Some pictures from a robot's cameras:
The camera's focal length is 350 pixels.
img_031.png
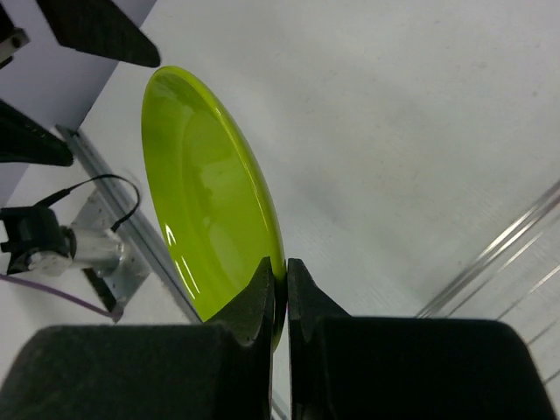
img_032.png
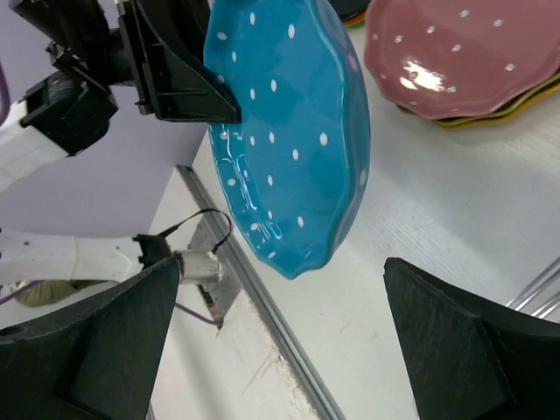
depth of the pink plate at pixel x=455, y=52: 32.2 centimeters.
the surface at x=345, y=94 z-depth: 15.2 centimeters.
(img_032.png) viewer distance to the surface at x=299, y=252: 23.3 centimeters.
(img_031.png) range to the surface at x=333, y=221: 41.6 centimeters.
